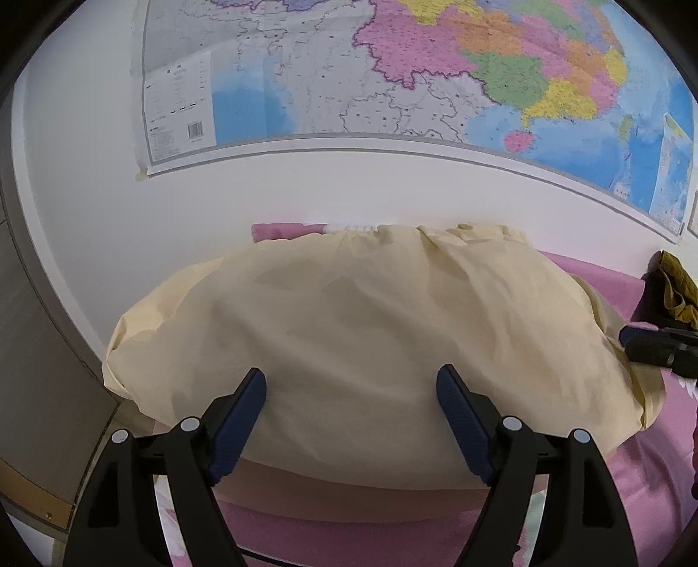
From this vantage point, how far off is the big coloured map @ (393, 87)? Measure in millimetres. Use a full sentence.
From the viewpoint of this photo, the big coloured map @ (393, 87) is 209 mm away.
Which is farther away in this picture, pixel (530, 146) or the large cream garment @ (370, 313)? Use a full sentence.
Looking at pixel (530, 146) and the large cream garment @ (370, 313), the one further back is pixel (530, 146).
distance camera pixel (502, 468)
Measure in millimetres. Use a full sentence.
The estimated depth of pixel (502, 468) from the camera is 53 mm.
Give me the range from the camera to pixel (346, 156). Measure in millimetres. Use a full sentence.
Pixel (346, 156) has a depth from the camera of 266 mm.
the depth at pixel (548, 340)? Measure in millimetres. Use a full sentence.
The camera is separated from pixel (548, 340) by 127 mm.
